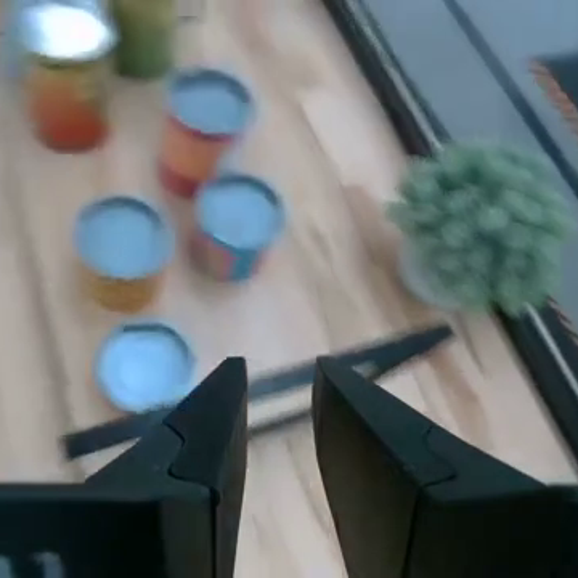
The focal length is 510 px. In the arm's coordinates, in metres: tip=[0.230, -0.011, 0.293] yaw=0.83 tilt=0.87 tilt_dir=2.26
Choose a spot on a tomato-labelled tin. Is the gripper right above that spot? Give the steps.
Tomato-labelled tin: pixel (211, 97)
Where the gripper would land: (182, 509)
Error right in the picture: about -0.004 m
Error up in the picture: about 0.271 m
Picture right, in the arm's axes = (cos(yaw), sin(yaw)) = (cos(0.83), sin(0.83)) = (0.675, 0.738)
Picture up, in the arm's axes = (-sin(yaw), cos(yaw)) = (-0.738, 0.675)
Move = error right * picture right + error up * picture up = -0.004 * (0.675, 0.738) + 0.271 * (-0.738, 0.675) = (-0.203, 0.180) m
New position = tip + move = (0.230, -0.011) + (-0.203, 0.180) = (0.027, 0.169) m
Distance to move = sqrt((-0.203)^2 + 0.180^2) = 0.271 m
Lined up (within 0.02 m)? 0.271 >= 0.02, so no
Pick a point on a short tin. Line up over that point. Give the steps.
Short tin: pixel (146, 354)
Where the gripper would land: (182, 509)
Error right in the picture: about -0.034 m
Error up in the picture: about 0.092 m
Picture right, in the arm's axes = (cos(yaw), sin(yaw)) = (cos(0.83), sin(0.83)) = (0.675, 0.738)
Picture up, in the arm's axes = (-sin(yaw), cos(yaw)) = (-0.738, 0.675)
Move = error right * picture right + error up * picture up = -0.034 * (0.675, 0.738) + 0.092 * (-0.738, 0.675) = (-0.091, 0.037) m
New position = tip + move = (0.230, -0.011) + (-0.091, 0.037) = (0.139, 0.026) m
Distance to move = sqrt((-0.091)^2 + 0.037^2) = 0.098 m
Lined up already (within 0.02 m)? 0.098 >= 0.02, so no
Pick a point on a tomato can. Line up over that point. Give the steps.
Tomato can: pixel (68, 26)
Where the gripper would land: (182, 509)
Error right in the picture: about -0.109 m
Error up in the picture: about 0.296 m
Picture right, in the arm's axes = (cos(yaw), sin(yaw)) = (cos(0.83), sin(0.83)) = (0.675, 0.738)
Picture up, in the arm's axes = (-sin(yaw), cos(yaw)) = (-0.738, 0.675)
Move = error right * picture right + error up * picture up = -0.109 * (0.675, 0.738) + 0.296 * (-0.738, 0.675) = (-0.292, 0.119) m
New position = tip + move = (0.230, -0.011) + (-0.292, 0.119) = (-0.062, 0.108) m
Distance to move = sqrt((-0.292)^2 + 0.119^2) = 0.315 m
Lined up already (within 0.02 m)? 0.315 >= 0.02, so no
